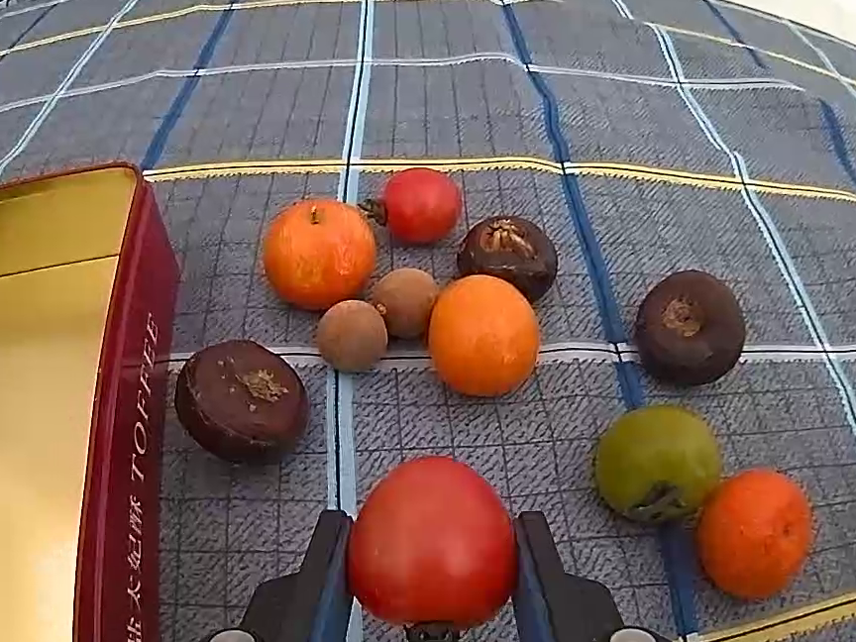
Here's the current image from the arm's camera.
Input: Not the pixel distance, the real one: how far is the small red fruit located at [420, 205] from the red persimmon located at [431, 540]?
Output: 15.9 centimetres
Input: the red persimmon located at [431, 540], width
Output: 3.1 centimetres
Input: Does the small red fruit measure less than 5 centimetres from side to side? (yes/no)
Output: yes
Input: the depth at the red persimmon located at [431, 540]?
Output: 9.9 centimetres
Input: Of the small red fruit and the green persimmon located at [656, 462], which one is farther from the camera?
Output: the small red fruit
